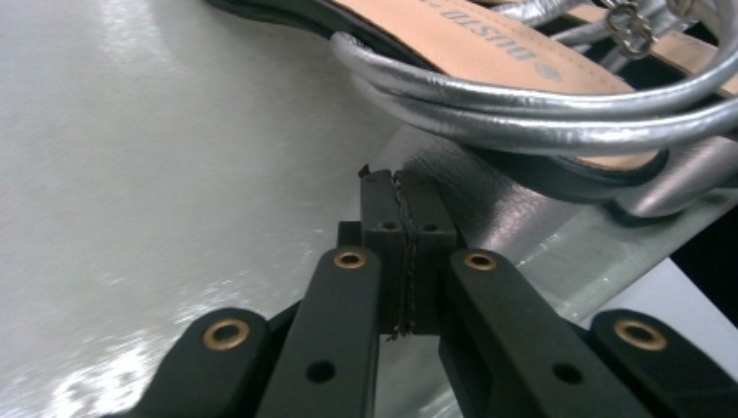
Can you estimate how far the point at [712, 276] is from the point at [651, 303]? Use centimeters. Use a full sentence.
Going straight from the point at [651, 303] to the point at [712, 276] covers 13.3 cm.
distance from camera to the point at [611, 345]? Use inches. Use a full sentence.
The point at [611, 345] lies at roughly 2.3 in from the camera.
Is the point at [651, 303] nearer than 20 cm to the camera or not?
nope
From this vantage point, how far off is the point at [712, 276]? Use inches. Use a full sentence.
From the lens, the point at [712, 276] is about 17.8 in away.
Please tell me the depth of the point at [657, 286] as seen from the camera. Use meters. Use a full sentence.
From the viewpoint of this photo, the point at [657, 286] is 0.411 m away.
